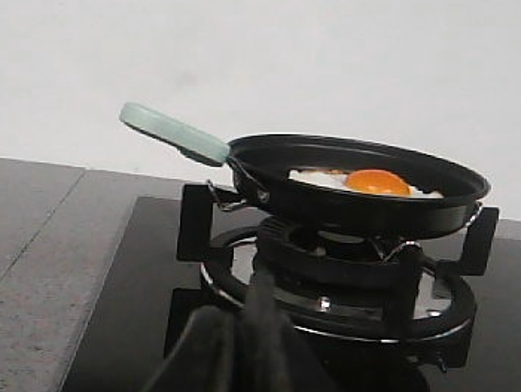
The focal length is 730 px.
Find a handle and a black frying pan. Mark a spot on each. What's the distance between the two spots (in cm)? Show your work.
Handle: at (201, 146), depth ≈ 38.3 cm
Black frying pan: at (253, 178), depth ≈ 40.5 cm
Difference in the image plane ≈ 3.2 cm
Depth difference = 40.5 − 38.3 = 2.2 cm
Total distance = √(difference in the image plane² + depth difference²) = √(3.2² + 2.2²) = 3.9 cm
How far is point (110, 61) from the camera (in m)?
0.70
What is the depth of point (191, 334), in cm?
10.7
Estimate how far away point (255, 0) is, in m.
0.69
